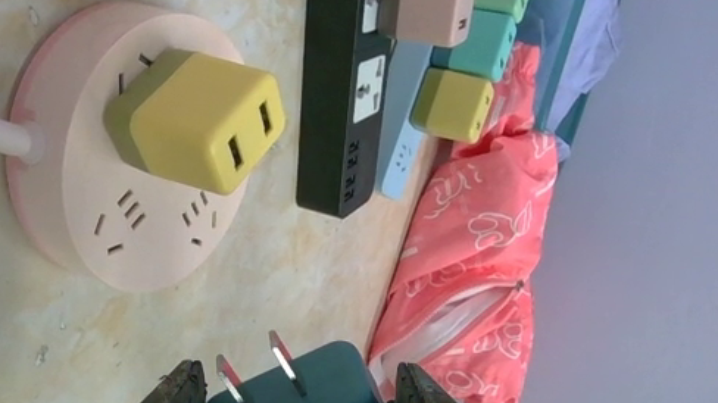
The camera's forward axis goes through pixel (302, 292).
(1) Give three numbers, x, y, z, in mm: the position of the plug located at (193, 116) relative to the camera, with axes x right, y down, z forward.
Solution: [-33, -54, 196]
(2) in camera coordinates (x right, y down, z forward), what is the position of the black power strip? use mm.
Solution: [23, -133, 337]
